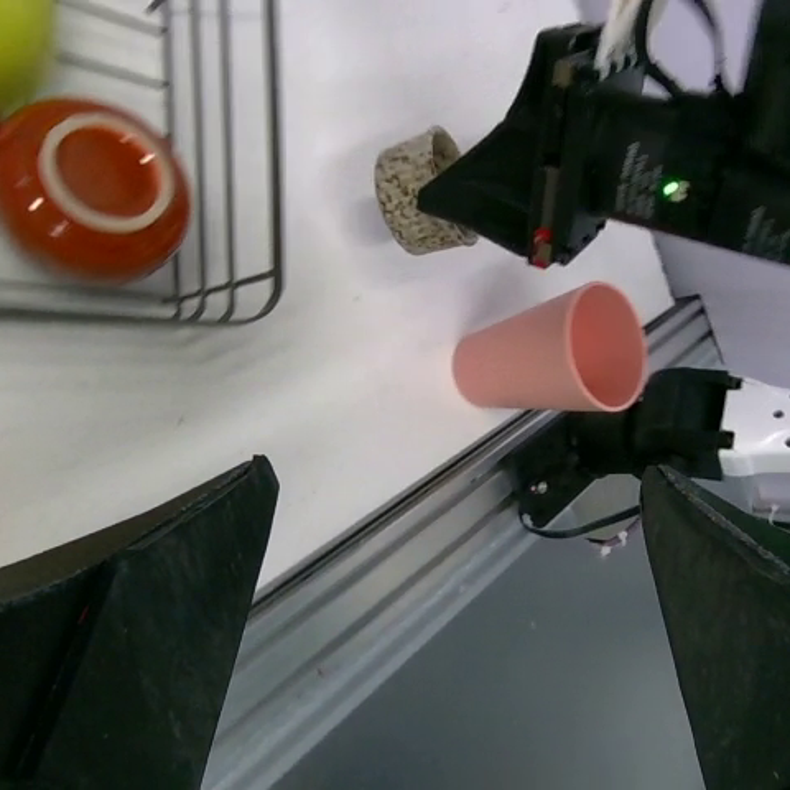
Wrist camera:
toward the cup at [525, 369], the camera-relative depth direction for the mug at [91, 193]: farther
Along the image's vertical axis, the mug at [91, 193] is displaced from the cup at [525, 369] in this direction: up.
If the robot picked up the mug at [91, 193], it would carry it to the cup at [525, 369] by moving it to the right in the frame.
